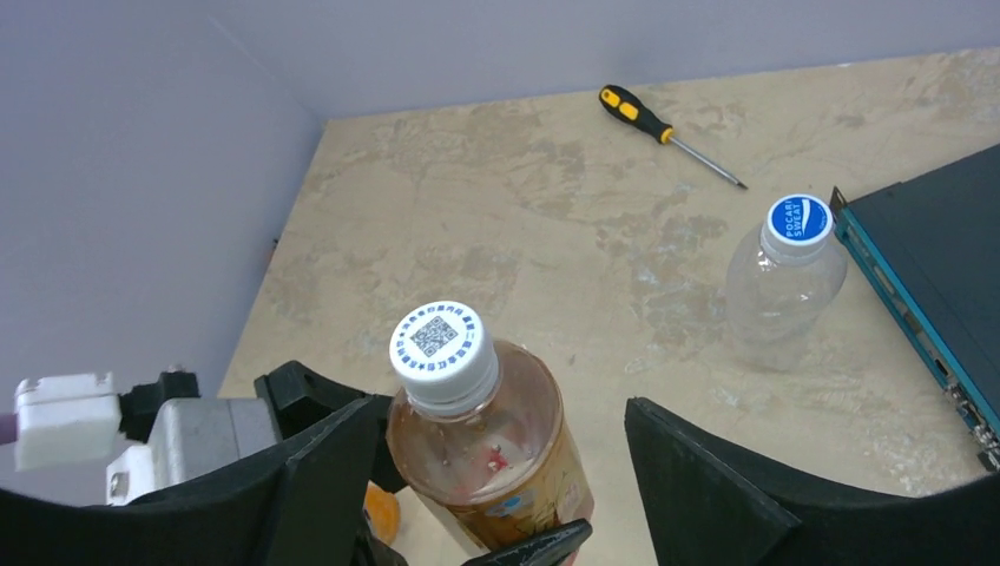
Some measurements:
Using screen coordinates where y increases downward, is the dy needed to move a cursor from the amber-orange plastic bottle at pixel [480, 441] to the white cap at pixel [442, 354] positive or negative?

negative

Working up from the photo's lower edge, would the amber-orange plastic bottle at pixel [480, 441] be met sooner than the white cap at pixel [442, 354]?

yes

